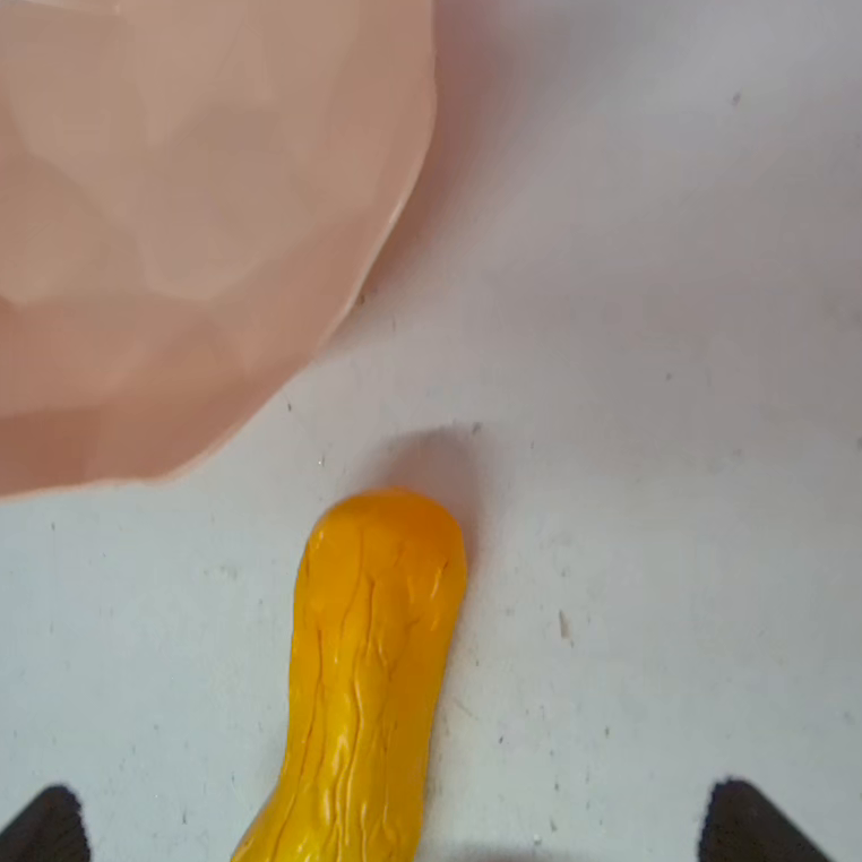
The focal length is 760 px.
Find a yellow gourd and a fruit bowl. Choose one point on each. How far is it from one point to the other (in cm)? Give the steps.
Yellow gourd: at (330, 839), depth ≈ 20.0 cm
Fruit bowl: at (157, 147), depth ≈ 32.5 cm
Difference across the image ≈ 22.3 cm
Depth difference = 32.5 - 20.0 = 12.5 cm
Total distance = √(difference across the image² + depth difference²) = √(22.3² + 12.5²) = 25.6 cm
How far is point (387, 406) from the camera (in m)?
0.262
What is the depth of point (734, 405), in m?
0.214
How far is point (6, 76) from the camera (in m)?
0.325
